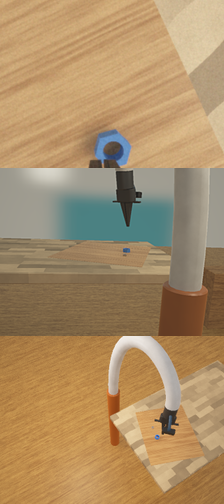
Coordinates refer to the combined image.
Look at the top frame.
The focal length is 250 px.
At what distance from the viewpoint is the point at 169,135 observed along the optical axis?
21.8 centimetres

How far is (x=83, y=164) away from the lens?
210 millimetres

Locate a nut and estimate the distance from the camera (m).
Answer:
(113, 137), 0.197 m

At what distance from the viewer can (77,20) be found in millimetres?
198

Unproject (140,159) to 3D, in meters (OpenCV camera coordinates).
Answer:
(0.023, 0.064, 0.216)

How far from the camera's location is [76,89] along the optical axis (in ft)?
0.67

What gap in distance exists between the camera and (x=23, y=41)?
19.3cm

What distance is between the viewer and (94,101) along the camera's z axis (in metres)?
0.21

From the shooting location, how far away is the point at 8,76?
7.64 inches

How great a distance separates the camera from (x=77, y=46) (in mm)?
200
